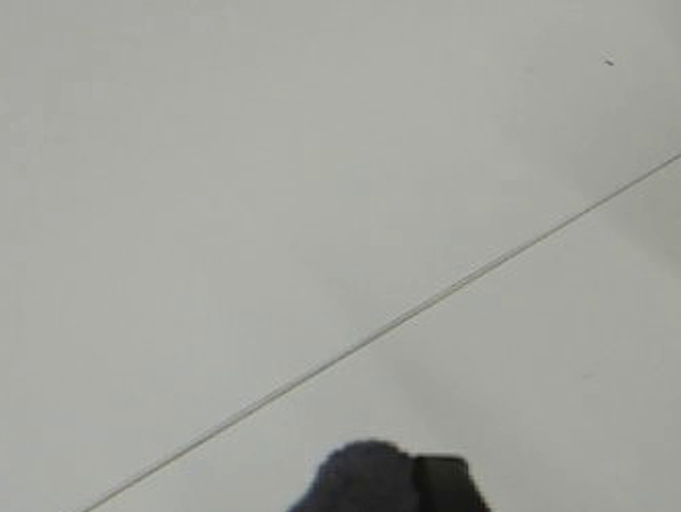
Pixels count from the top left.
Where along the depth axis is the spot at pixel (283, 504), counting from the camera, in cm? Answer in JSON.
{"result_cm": 49.2}
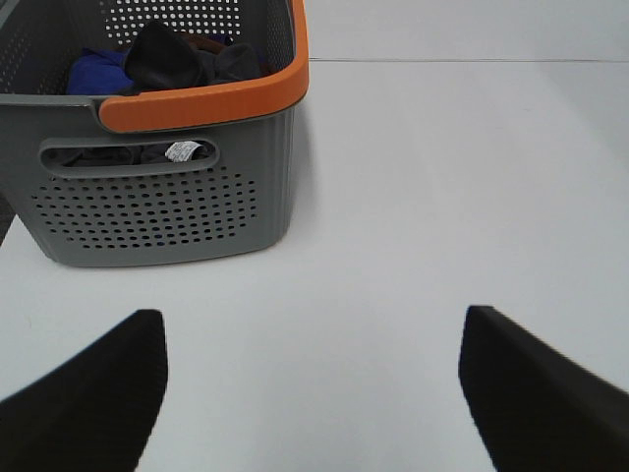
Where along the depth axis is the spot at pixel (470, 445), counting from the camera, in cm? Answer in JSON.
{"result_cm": 35.8}
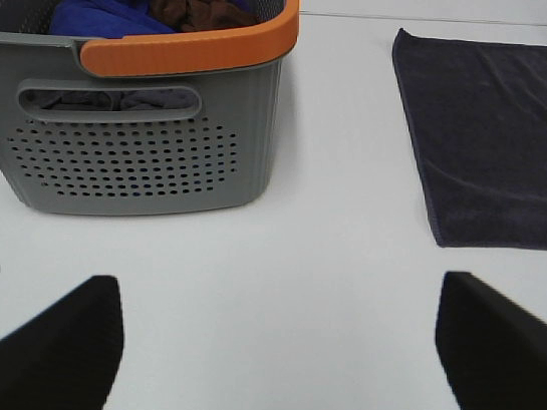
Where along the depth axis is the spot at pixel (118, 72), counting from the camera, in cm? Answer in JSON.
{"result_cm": 30.8}
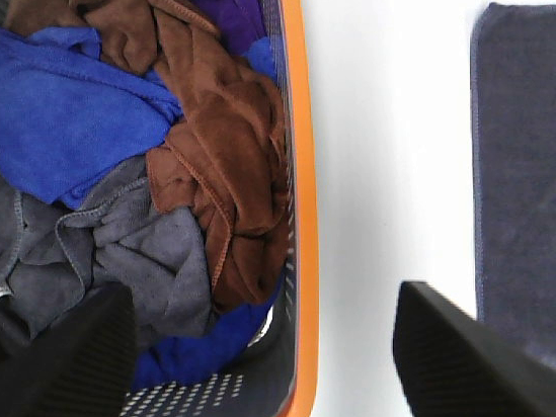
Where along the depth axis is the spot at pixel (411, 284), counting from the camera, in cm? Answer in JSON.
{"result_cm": 11.6}
